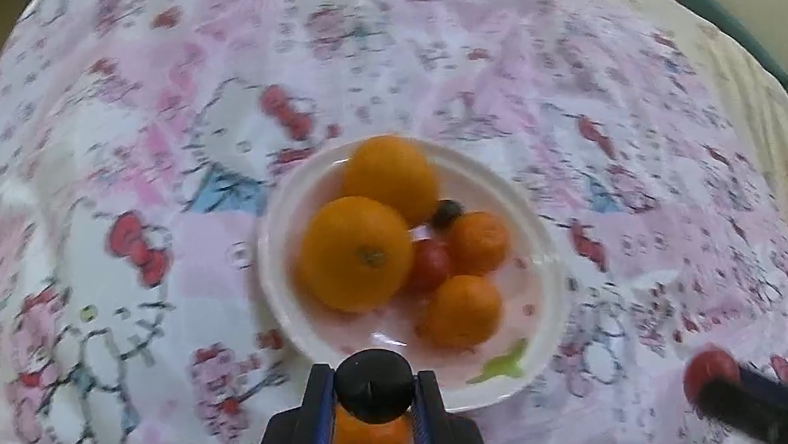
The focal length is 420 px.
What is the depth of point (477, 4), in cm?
42.9
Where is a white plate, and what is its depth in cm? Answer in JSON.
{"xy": [544, 330], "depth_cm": 24.3}
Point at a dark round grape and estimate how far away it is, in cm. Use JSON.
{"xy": [373, 387], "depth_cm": 11.1}
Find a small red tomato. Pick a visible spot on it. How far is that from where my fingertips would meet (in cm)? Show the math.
Where the fingertips would meet: pixel (370, 384), depth ≈ 13.1 cm
Small red tomato: pixel (430, 264), depth ≈ 24.4 cm
Forward = object depth - fingertip depth = 24.4 - 13.1 = 11.3 cm
Right of the fingertips ≈ 3.5 cm
Down from the fingertips ≈ -4.2 cm
Distance = √(forward² + right² + down²) = √(11.3² + 3.5² + (-4.2)²) = 12.6 cm
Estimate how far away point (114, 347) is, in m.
0.176
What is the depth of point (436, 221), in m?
0.287
